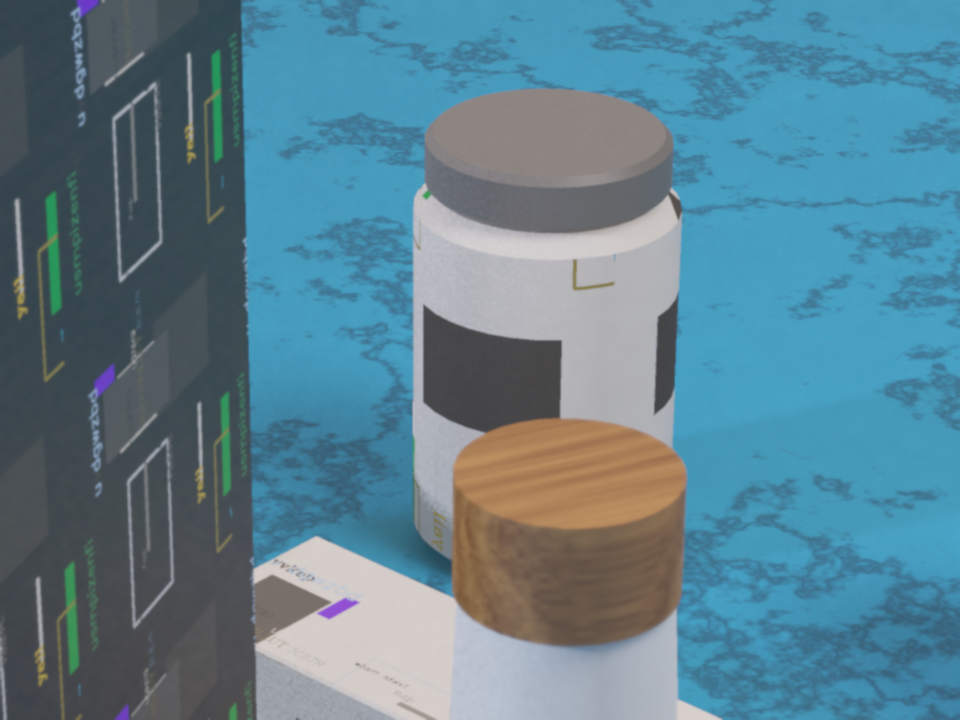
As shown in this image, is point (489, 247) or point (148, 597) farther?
point (489, 247)

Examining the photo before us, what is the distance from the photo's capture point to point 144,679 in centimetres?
56.0

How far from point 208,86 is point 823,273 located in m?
0.513

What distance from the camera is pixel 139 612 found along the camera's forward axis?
1.815ft

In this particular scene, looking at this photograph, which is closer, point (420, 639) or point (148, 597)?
point (148, 597)

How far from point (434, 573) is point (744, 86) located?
36.5 centimetres

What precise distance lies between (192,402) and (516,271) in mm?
260

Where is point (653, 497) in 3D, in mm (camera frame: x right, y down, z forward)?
(22, 17, 419)

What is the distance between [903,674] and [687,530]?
88 millimetres

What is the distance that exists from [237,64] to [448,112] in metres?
0.288

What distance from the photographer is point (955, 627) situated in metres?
0.843

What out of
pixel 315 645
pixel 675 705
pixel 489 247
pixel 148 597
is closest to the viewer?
pixel 675 705

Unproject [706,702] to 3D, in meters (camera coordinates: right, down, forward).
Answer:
(0.055, 0.084, 0.809)

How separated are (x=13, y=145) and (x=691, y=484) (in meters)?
0.454

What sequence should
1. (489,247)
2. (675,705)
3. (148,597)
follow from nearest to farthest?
(675,705) < (148,597) < (489,247)

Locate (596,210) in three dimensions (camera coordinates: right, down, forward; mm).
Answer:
(28, -37, 811)

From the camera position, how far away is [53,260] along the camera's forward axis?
0.498m

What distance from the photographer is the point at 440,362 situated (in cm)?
83.9

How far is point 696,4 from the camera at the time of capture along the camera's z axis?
1.255 metres

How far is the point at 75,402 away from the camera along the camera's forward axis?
51.4 centimetres

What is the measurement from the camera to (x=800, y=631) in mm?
840

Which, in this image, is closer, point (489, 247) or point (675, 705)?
point (675, 705)

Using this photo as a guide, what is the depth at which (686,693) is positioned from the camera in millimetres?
813
